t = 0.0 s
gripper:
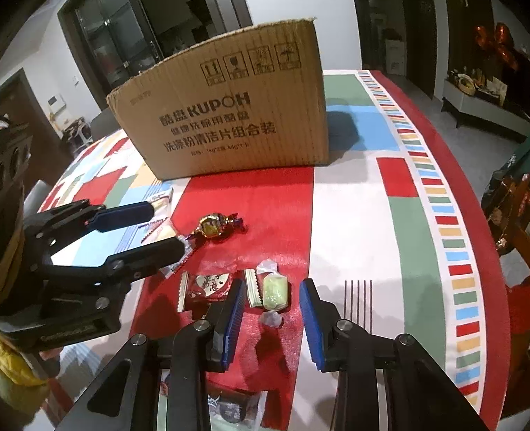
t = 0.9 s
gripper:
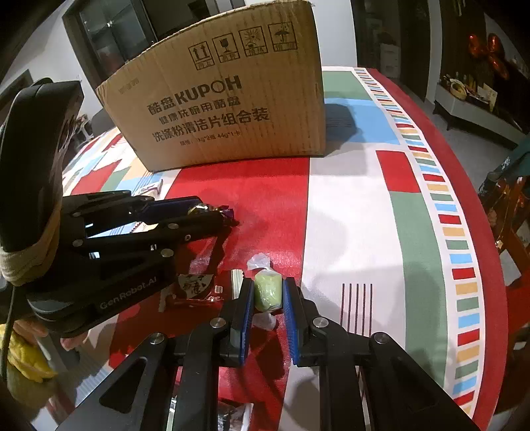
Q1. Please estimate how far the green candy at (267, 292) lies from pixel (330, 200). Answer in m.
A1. approximately 0.090 metres

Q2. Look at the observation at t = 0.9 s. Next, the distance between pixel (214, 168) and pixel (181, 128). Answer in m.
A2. approximately 0.059 metres

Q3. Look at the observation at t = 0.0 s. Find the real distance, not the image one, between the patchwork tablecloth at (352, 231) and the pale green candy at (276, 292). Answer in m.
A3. approximately 0.080 metres

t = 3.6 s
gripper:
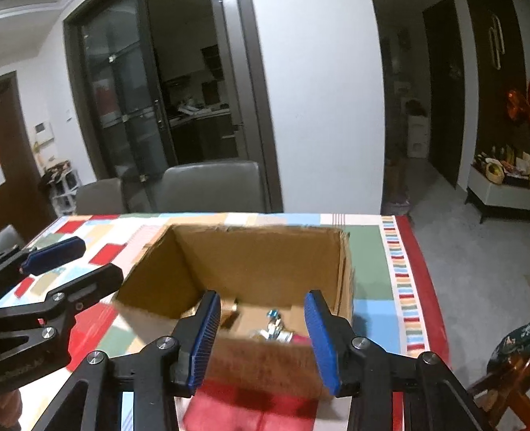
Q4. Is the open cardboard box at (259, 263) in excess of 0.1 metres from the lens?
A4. yep

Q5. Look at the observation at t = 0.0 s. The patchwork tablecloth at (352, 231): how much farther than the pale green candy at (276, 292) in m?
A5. approximately 0.024 metres

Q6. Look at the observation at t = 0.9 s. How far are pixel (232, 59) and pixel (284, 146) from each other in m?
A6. approximately 0.097 metres

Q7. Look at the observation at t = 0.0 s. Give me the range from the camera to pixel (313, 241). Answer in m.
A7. approximately 0.170 metres

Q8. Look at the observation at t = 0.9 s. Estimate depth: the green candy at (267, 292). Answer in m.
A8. approximately 0.120 metres

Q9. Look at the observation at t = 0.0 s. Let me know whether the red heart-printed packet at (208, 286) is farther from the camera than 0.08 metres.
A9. yep

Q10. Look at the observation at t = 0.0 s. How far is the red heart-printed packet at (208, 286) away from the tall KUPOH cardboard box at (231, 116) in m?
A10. approximately 0.151 metres

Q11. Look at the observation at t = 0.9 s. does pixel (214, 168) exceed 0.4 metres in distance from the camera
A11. nope

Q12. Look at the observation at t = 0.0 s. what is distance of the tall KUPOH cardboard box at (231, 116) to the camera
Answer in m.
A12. approximately 0.187 metres

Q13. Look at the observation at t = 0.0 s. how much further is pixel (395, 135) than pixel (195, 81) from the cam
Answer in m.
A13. approximately 0.073 metres

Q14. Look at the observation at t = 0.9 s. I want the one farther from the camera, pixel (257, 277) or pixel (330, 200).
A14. pixel (330, 200)

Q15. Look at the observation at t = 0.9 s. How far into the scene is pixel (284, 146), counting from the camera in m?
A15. approximately 0.187 metres

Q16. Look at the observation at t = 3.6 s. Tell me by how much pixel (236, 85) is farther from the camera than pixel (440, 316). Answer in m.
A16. approximately 1.131 metres

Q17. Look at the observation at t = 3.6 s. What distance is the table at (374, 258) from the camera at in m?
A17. approximately 0.427 metres

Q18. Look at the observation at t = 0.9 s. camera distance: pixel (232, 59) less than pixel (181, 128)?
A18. yep

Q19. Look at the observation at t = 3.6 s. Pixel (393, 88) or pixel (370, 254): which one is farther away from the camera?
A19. pixel (393, 88)

